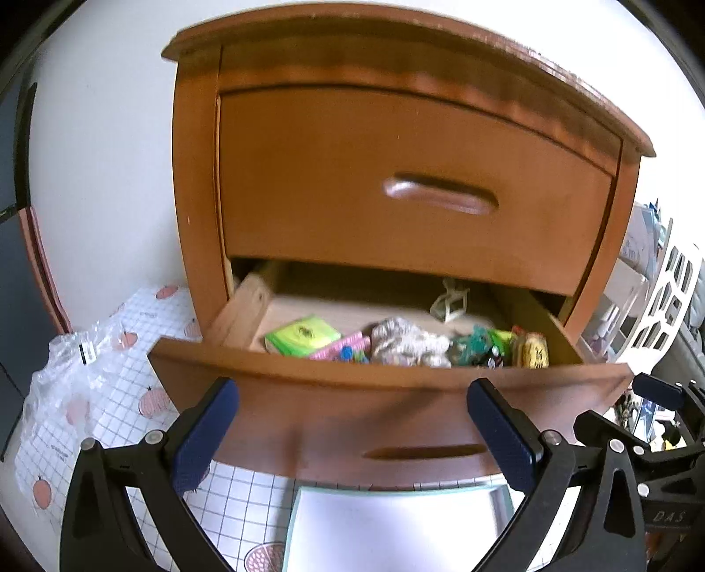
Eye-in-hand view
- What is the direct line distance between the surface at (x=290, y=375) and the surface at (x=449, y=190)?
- Close to 180 millimeters.
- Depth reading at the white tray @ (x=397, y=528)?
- Somewhere near 257 millimeters.
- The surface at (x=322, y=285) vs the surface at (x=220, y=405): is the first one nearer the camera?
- no
